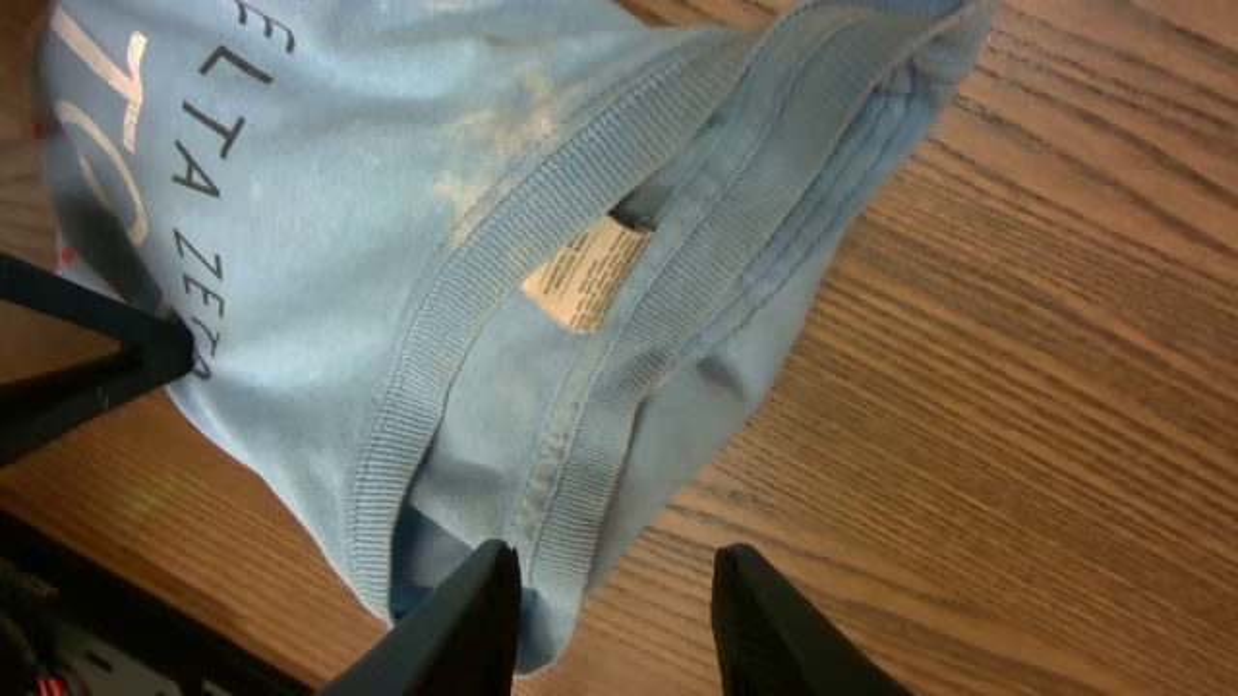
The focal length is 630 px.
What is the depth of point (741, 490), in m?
0.201
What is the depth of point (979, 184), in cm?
15.6
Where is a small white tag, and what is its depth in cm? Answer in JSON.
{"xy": [573, 287], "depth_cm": 14.3}
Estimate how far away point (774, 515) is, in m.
0.201
